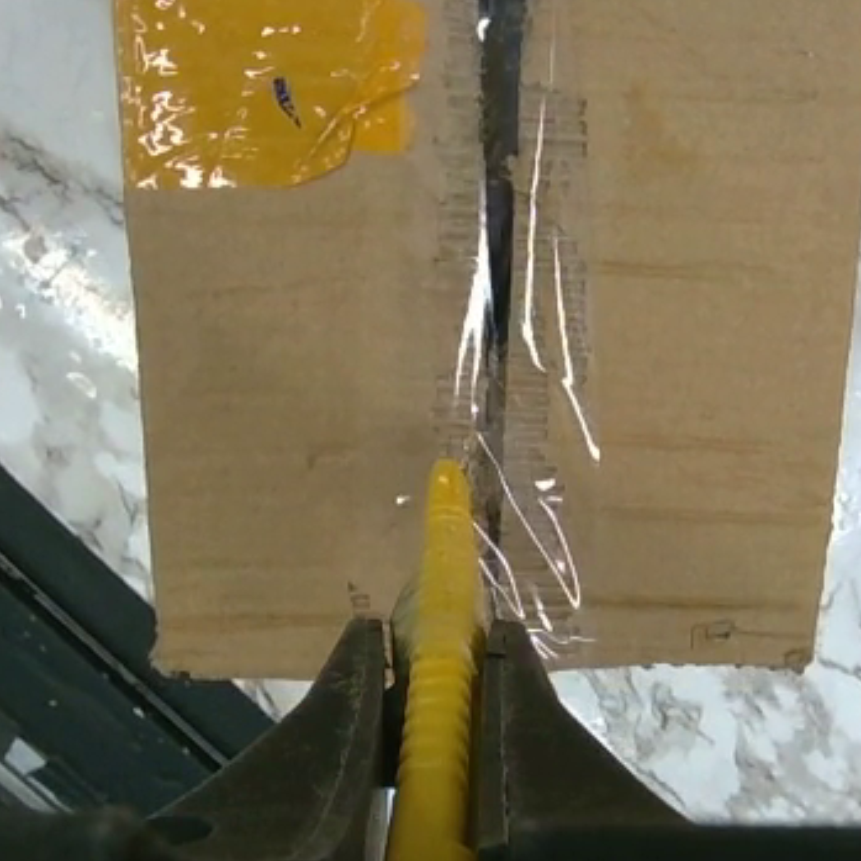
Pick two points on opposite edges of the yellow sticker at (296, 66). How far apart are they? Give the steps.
Physical span ≈ 6.1 cm
Edges: (122, 66), (420, 66)
Apparent span = 420 - 122 = 298 px
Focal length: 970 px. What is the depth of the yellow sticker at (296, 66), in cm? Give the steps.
Depth = focal length · physical span / apparent span = 970 · 6.1 / 298 = 19.9 cm
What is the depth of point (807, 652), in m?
0.219
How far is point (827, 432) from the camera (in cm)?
21.0
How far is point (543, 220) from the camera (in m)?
0.204
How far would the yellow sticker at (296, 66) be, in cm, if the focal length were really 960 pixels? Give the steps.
Depth = focal length · physical span / apparent span = 960 · 6.1 / 298 = 19.7 cm
